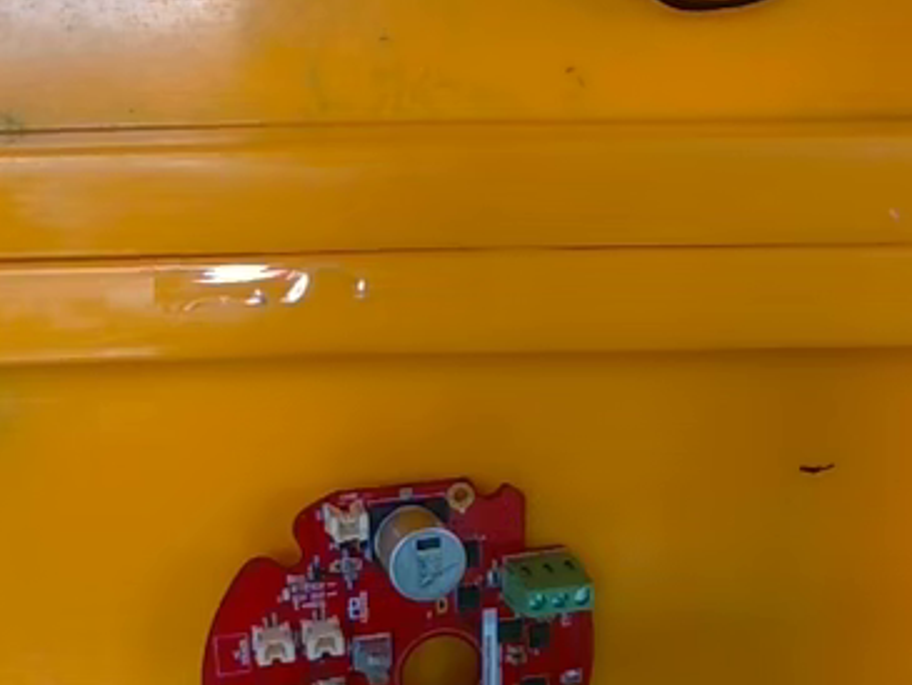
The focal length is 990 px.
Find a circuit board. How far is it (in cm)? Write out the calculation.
Pixel: (326, 683)
Endpoints: (203, 671), (590, 671)
Apparent size = 590 - 203 = 387 px
Physical size ~ 9.2 cm
Distance from the camera = focal length * physical size / apparent size = 990 * 9.2 / 387 = 23.5 cm
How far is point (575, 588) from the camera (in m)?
0.21
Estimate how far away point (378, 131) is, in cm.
19.8
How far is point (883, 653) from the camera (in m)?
0.23
